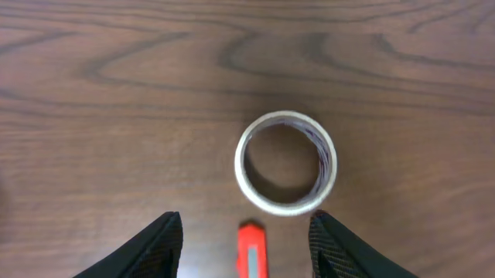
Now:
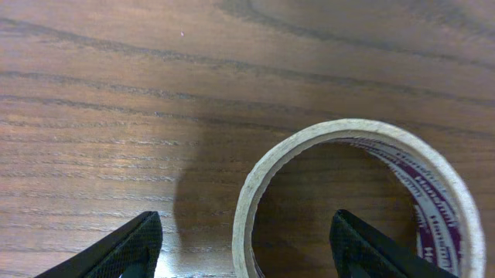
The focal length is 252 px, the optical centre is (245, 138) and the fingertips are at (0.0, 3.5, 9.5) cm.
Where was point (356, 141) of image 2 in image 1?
[284, 122]
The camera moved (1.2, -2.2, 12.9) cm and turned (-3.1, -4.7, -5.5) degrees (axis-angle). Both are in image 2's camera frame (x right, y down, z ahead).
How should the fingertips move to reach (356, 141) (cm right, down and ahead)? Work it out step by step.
Match in image 1: (284, 122)
Lens distortion: small
With the camera's turn undone = (284, 122) rotated by (3.1, 4.7, 5.5) degrees = (308, 113)
Disparity in x = 308 − 356 = -48 px
Pixels from centre = 308 − 245 = 63 px
Depth = (focal length × move right − pixels from centre × move ahead) / disparity = (252 × 1.2 − 63 × 12.9) / (-48) = (302.4 − 812.7) / (-48) = -510.3 / (-48) = 10.6 cm
Right of the camera = (x − centre x) × depth / focal length = (356 − 245) × 10.6 / 252 = 4.7 cm
Down from the camera = (y − centre y) × depth / focal length = (141 − 138) × 10.6 / 252 = 0.1 cm
From the fingertips = (right, down, depth) − fingertips = (4.7, 0.1, 10.6) − (0.0, 3.5, 9.5) = (4.7, -3.4, 1.1) cm
Between the fingers? no
